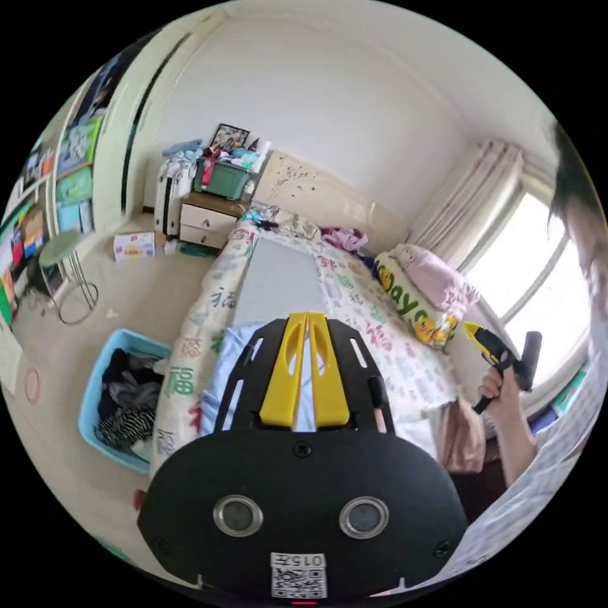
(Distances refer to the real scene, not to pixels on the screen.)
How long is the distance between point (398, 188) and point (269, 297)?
2.023 metres

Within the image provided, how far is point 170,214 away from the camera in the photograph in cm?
114.7

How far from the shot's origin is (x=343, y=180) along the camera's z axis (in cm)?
154.4

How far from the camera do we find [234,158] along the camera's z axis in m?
1.054

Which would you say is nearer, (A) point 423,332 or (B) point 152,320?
(B) point 152,320

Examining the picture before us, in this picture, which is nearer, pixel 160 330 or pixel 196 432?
pixel 196 432

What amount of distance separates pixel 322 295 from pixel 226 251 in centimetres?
60.3

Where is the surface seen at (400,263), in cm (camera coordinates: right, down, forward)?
(85.2, -42.4, 143.4)

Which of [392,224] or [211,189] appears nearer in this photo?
[211,189]

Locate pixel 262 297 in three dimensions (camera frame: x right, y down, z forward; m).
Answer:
(-0.192, -0.054, 0.766)

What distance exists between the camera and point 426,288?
1.114 meters

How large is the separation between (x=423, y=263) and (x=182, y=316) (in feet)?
5.853

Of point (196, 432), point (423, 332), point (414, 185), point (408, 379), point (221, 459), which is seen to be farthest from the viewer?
point (414, 185)

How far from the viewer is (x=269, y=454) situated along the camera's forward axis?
0.144 feet

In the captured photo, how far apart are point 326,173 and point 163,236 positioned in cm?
169.5

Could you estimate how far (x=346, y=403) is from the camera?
0.065 m

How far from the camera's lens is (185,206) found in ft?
3.512

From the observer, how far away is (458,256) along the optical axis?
52.09 inches

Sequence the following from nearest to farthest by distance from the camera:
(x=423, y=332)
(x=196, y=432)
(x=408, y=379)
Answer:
(x=196, y=432) < (x=408, y=379) < (x=423, y=332)

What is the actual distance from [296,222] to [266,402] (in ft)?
5.199

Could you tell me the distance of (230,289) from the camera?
0.733m

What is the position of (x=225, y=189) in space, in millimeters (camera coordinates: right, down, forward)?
(-699, -1039, 1228)

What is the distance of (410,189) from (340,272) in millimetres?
1538
